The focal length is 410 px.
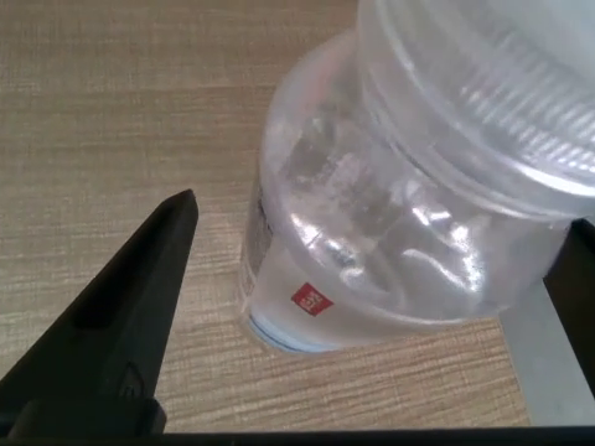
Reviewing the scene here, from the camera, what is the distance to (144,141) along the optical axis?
0.25 meters

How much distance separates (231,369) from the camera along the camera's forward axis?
0.700ft

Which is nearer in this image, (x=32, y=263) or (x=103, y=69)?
(x=32, y=263)

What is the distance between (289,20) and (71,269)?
23.0 centimetres

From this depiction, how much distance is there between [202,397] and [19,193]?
0.480 ft

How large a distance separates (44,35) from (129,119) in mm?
78

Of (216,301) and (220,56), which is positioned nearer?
(216,301)

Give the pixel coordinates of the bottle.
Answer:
[398, 248]

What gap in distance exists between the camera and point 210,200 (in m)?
0.24

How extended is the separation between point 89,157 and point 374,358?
7.91 inches

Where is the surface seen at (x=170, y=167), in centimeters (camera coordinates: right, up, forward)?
(-7.5, 3.3, 24.6)

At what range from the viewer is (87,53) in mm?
262

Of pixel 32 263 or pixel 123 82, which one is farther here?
pixel 123 82

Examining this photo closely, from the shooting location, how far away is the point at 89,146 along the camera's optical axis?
0.24 metres

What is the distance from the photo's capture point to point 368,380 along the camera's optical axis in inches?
8.83

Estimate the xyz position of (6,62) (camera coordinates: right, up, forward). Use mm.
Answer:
(-173, 96, 249)

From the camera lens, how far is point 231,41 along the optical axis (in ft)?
0.95

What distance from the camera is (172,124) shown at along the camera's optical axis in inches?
10.10
